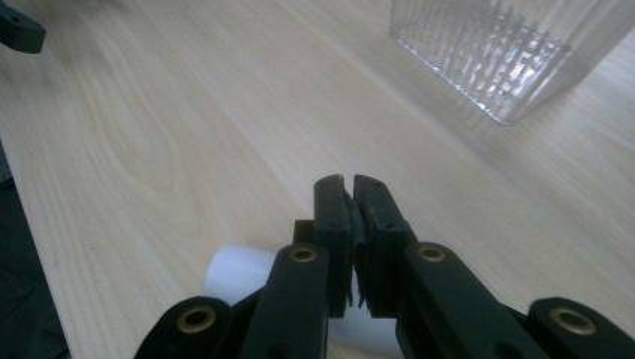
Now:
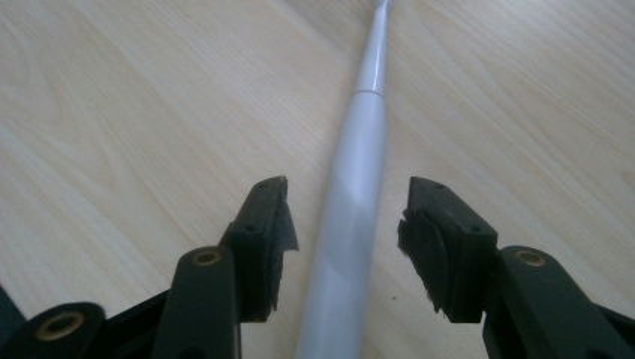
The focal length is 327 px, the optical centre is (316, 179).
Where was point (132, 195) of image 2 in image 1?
hidden
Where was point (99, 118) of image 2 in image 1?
[237, 234]
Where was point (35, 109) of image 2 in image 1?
[172, 217]
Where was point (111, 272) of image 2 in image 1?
out of view
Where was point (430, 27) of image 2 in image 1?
[612, 158]
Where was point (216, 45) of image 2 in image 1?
[366, 162]
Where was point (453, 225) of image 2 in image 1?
on the gripper
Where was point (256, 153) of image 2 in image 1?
hidden
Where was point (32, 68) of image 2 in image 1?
[176, 172]
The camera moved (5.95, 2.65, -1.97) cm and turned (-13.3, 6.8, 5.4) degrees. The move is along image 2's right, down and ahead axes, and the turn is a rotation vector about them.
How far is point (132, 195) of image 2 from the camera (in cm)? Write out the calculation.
Same point in image 1: hidden, so can't triangulate
Depth ≈ 15.9 cm
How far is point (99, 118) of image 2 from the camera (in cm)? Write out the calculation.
Same point in image 1: (237, 234)
Lens distortion: small
Corrected for the turn = (237, 234) rotated by (13.3, -6.8, -5.4) degrees = (198, 167)
Disparity in x = 198 - 99 = 99 px
Pixels from centre = 198 - 316 = -118 px
Depth = (focal length * move right - pixels from centre * move ahead) / disparity = (327 * 5.95 - (-118) * (-1.97)) / 99 = (1945.65 - 232.46) / 99 = 1713.19 / 99 = 17.3 cm
